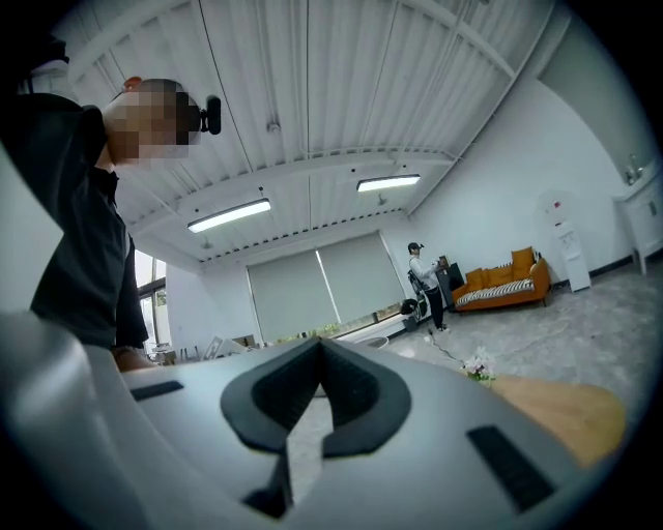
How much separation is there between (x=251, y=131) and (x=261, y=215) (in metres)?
1.553

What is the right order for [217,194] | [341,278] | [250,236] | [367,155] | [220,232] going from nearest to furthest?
[217,194] → [367,155] → [220,232] → [250,236] → [341,278]

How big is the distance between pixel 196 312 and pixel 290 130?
4.255m

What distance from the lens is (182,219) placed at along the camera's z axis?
196.5cm

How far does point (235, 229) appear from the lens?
2776mm

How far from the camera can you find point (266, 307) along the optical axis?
3498mm

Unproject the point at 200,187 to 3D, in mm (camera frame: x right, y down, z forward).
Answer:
(-1646, -1005, 1632)

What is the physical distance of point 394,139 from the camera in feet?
6.029

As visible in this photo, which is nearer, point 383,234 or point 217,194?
point 217,194

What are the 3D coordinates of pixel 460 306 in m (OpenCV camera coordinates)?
(2.724, 0.872, 2.529)

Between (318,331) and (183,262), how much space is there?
342.3 cm

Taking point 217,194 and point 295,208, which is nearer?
point 217,194

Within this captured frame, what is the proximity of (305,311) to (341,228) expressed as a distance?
221.1 cm

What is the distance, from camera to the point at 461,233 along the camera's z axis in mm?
2789

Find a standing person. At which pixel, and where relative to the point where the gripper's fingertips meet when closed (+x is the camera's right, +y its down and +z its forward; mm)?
[426,282], offset (1854, 283, 2464)

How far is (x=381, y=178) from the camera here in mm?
2163

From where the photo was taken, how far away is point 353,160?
193.9 cm

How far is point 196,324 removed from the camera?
10.084ft
